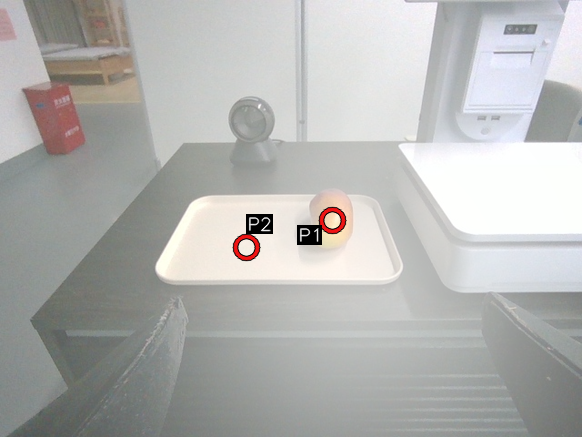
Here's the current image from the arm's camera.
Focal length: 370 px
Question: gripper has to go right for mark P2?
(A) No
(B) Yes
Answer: A

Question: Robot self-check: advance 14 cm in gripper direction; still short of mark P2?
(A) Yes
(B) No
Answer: A

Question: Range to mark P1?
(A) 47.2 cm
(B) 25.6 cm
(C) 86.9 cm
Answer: A

